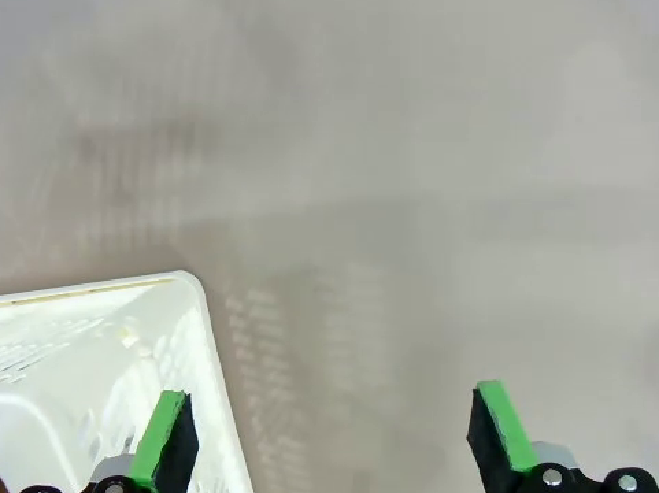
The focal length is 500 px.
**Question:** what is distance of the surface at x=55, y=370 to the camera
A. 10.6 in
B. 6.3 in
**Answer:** B

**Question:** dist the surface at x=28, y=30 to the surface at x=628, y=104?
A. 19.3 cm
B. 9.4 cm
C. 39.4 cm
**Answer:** C

